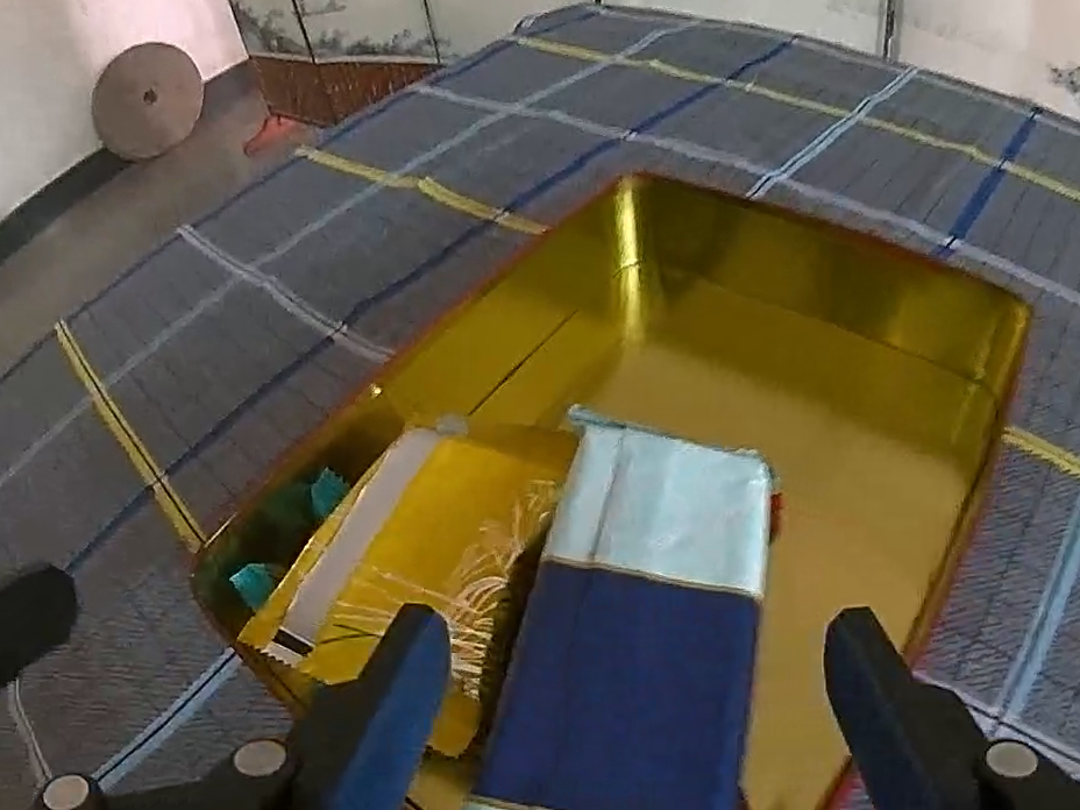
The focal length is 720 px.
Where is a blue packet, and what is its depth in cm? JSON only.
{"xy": [636, 667], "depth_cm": 14.7}
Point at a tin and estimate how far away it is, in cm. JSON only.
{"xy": [986, 364], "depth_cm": 24.7}
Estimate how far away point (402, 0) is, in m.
1.317
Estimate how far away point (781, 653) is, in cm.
19.8
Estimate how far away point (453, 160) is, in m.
0.414
